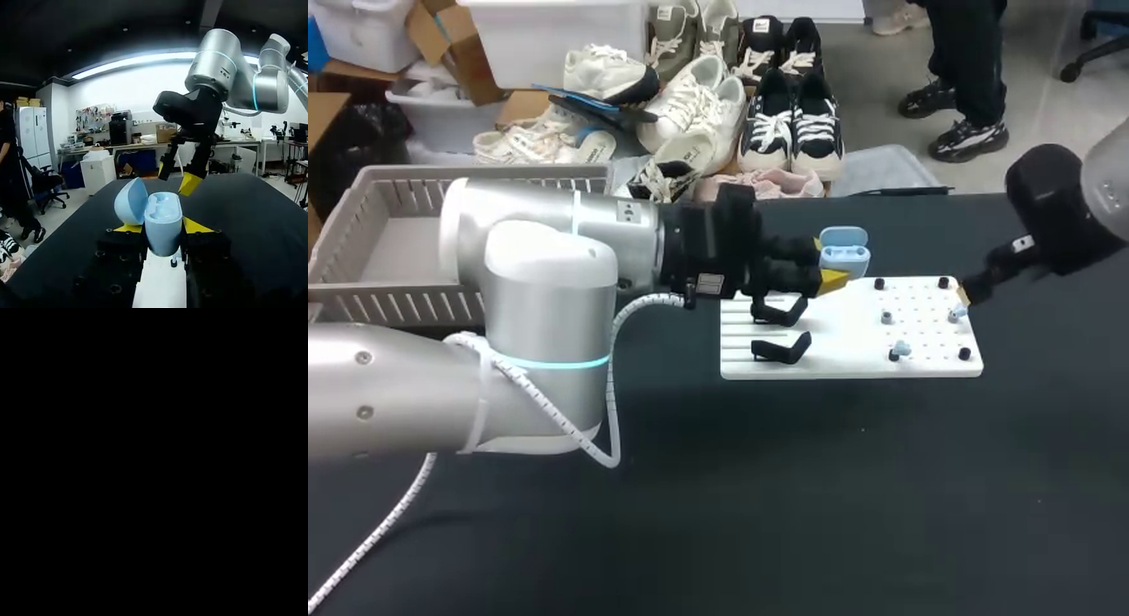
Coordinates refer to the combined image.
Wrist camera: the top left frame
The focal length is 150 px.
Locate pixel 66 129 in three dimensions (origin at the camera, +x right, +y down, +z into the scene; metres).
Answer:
(-2.315, -0.667, 3.379)

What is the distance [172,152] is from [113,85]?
3442 mm

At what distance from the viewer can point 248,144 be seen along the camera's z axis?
77.72 inches

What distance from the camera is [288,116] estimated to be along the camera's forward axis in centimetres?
241.8

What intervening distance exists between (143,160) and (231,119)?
1.923m

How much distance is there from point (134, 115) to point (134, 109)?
145 millimetres

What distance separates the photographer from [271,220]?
24.8 cm

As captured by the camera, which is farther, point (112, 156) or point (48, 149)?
point (48, 149)

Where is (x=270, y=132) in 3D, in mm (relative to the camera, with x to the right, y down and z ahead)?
(2565, -531, 2524)

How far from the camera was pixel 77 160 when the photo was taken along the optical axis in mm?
3301

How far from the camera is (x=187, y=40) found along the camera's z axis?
229.2 centimetres

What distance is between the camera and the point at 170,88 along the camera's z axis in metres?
2.971

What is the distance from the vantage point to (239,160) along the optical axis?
2.508m

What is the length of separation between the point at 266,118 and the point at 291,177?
58.36 inches

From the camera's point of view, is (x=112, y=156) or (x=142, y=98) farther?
(x=142, y=98)

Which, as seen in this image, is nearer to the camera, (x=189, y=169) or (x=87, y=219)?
(x=189, y=169)

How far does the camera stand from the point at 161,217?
91mm

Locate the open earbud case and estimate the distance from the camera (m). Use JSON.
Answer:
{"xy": [162, 223], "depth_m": 0.084}
